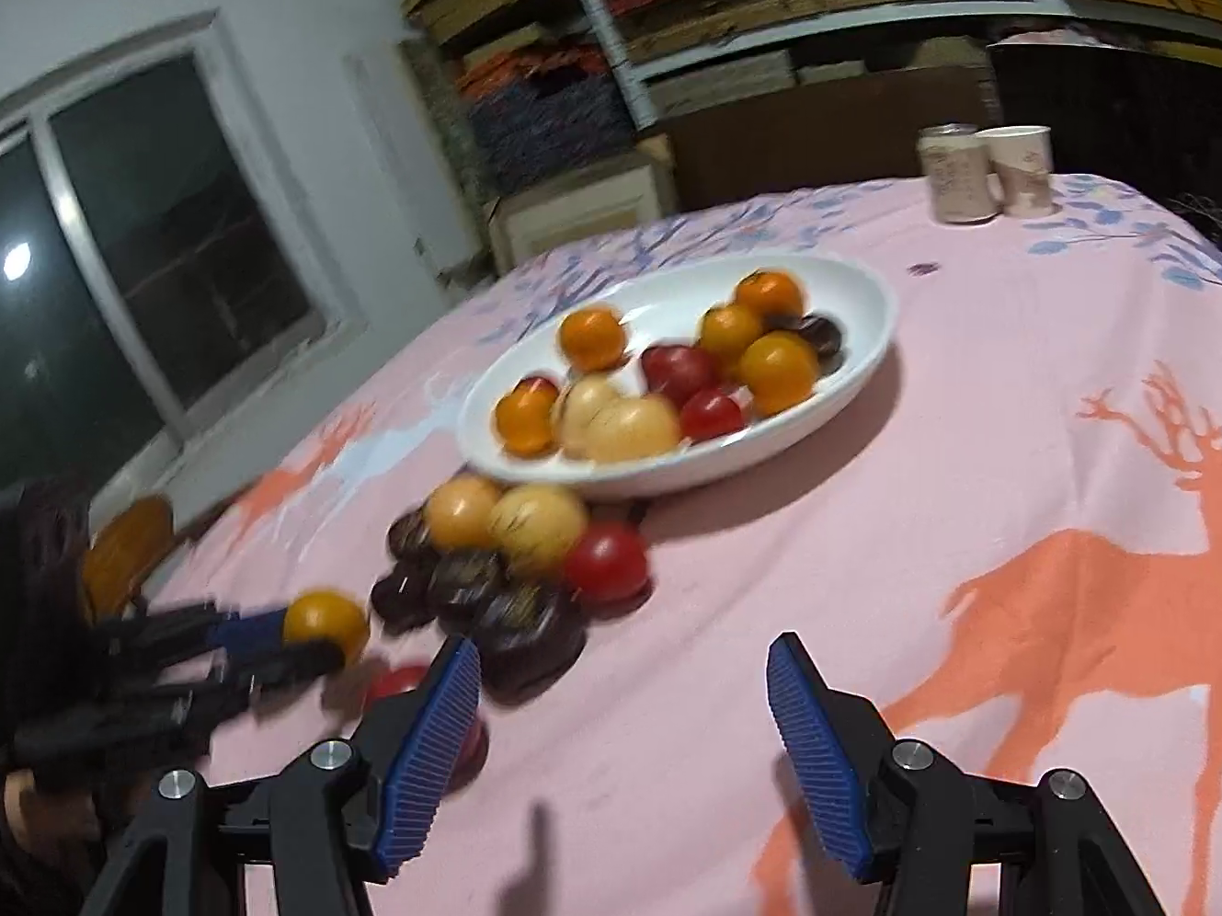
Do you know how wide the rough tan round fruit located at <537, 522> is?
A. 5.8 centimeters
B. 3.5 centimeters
B.

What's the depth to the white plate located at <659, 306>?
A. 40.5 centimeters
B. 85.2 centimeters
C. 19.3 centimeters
A.

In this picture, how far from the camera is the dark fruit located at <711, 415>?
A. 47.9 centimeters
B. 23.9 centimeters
B.

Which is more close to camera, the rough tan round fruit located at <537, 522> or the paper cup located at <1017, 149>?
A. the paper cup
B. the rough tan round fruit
B.

